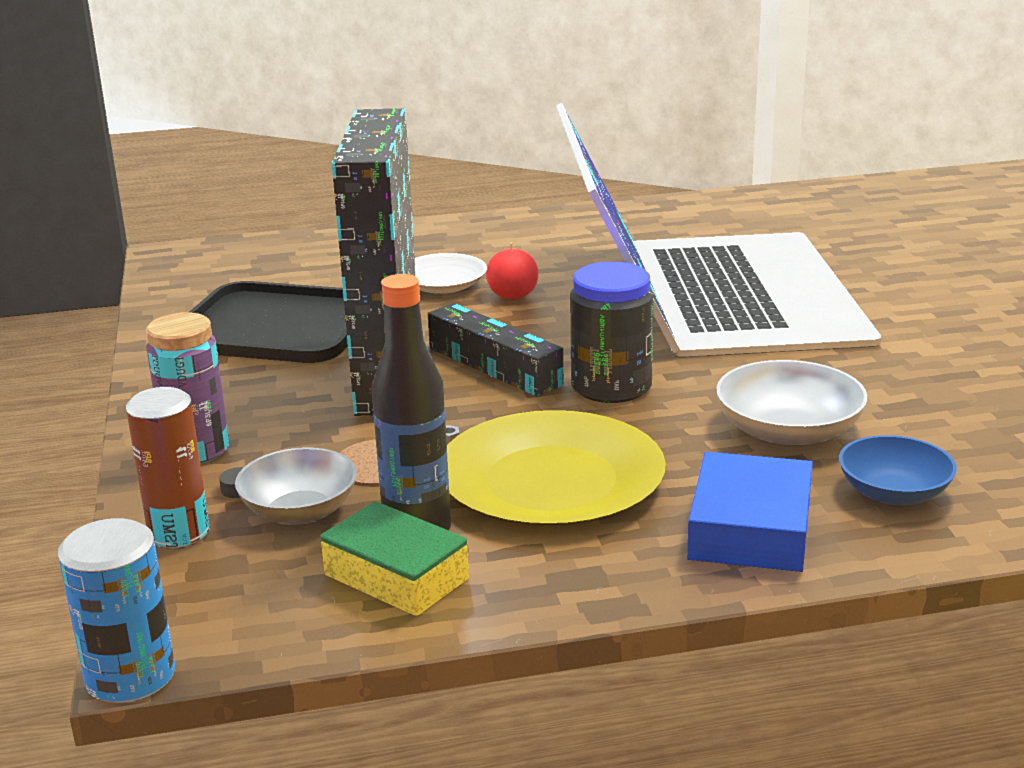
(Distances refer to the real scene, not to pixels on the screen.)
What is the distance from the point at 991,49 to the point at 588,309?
3.142m

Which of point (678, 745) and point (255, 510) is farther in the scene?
point (678, 745)

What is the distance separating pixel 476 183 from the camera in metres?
4.826

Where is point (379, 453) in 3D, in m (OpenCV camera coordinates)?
(-0.112, 0.059, 1.168)

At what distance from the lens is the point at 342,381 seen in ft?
4.858

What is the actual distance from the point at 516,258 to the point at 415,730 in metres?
0.957

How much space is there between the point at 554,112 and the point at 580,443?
3.632 metres

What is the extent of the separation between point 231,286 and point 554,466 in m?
0.596

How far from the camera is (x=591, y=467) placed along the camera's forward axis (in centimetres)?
129.1

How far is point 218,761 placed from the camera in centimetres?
220.4

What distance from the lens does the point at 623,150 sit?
4.756 metres

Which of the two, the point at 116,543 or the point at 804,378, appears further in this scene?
the point at 804,378

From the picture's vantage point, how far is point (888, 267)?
172.9 cm

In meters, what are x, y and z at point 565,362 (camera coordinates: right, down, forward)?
(0.058, -0.023, 1.507)

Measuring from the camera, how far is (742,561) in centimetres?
114.3

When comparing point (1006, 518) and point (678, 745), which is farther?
point (678, 745)

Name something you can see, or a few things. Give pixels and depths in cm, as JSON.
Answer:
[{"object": "can", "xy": [117, 609], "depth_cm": 97.0}]

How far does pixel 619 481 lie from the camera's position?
1.264 m
